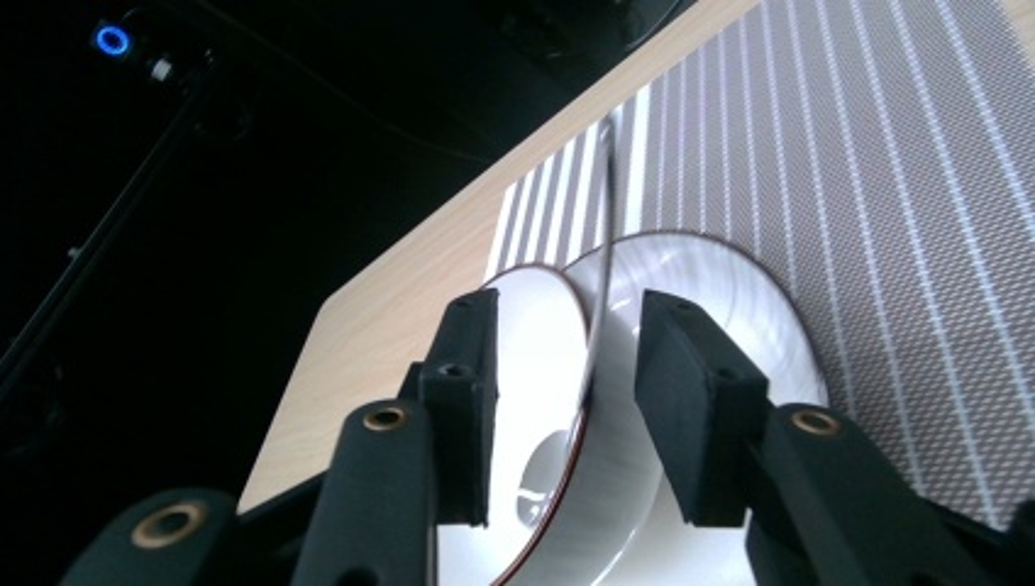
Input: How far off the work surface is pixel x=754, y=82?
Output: approx. 0.0 centimetres
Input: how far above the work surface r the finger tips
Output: approx. 10.2 centimetres
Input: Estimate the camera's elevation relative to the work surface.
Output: approx. 16.4 centimetres
